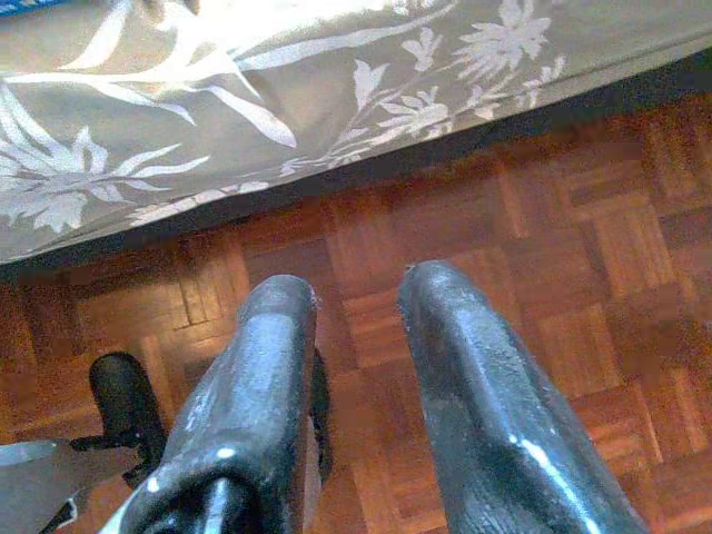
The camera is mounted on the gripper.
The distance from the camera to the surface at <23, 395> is 0.664 meters.
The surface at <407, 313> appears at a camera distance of 0.099 meters.
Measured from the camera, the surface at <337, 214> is 0.685 meters away.
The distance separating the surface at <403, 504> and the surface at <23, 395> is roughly 0.597 meters.
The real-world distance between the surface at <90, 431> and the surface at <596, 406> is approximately 0.782 meters.
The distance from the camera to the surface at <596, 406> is 0.699 meters.
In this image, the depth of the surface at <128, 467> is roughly 0.608 meters.
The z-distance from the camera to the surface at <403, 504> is 0.674 meters.
